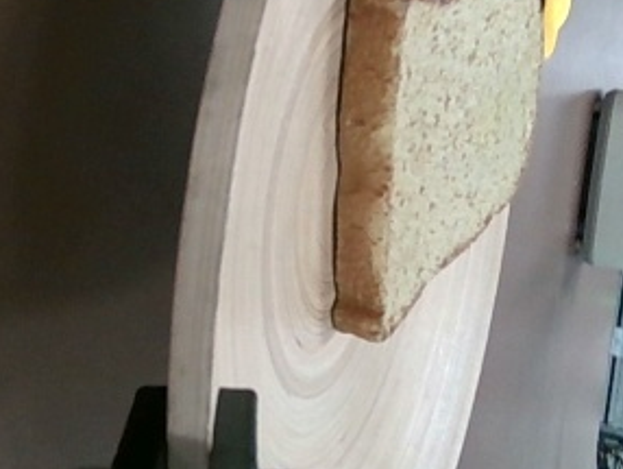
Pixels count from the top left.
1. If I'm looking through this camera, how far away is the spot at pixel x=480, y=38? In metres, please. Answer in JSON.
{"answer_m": 0.28}
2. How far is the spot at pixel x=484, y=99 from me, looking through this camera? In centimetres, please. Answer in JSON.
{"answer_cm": 30}
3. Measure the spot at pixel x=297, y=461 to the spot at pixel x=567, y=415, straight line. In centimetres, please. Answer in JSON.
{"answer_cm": 120}
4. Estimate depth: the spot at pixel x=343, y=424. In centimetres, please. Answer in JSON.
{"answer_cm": 27}
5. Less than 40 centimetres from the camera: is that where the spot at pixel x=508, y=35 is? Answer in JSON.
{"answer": true}
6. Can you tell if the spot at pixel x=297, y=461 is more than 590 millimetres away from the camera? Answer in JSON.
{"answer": false}
